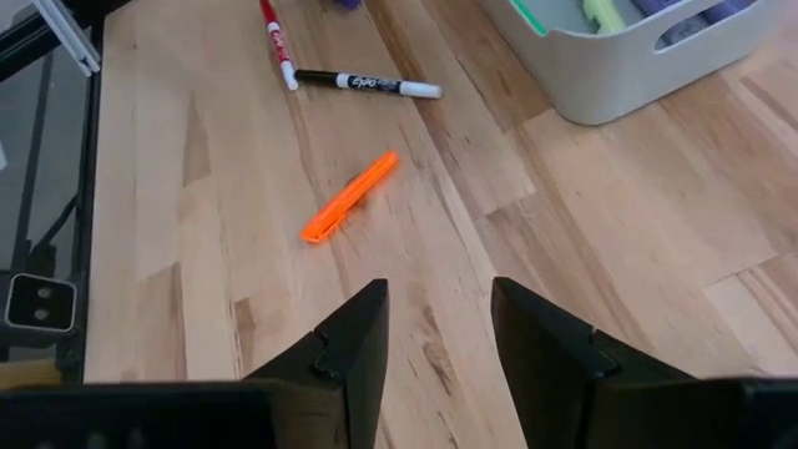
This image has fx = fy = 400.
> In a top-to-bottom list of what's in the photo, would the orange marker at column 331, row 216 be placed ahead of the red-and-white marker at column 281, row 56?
No
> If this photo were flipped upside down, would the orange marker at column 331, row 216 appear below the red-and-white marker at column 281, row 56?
No
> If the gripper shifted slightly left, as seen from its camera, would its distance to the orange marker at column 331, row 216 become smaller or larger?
Smaller
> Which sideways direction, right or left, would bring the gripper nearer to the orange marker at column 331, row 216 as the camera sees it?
Left
